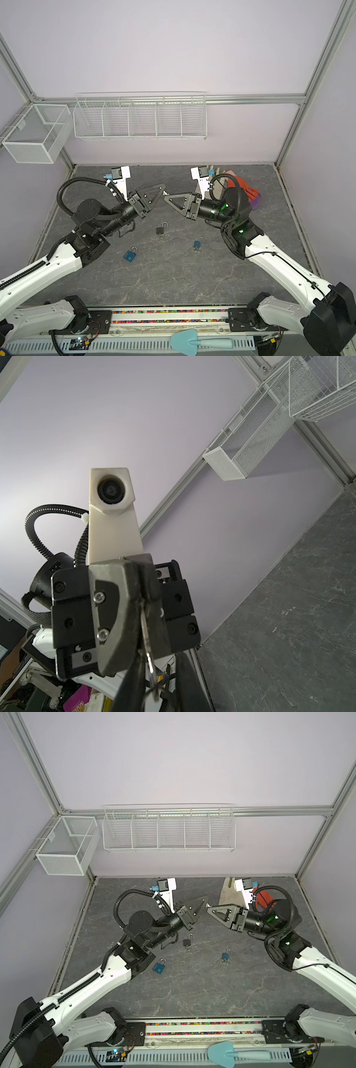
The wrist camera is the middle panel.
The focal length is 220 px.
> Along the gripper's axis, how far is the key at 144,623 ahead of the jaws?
7 mm.
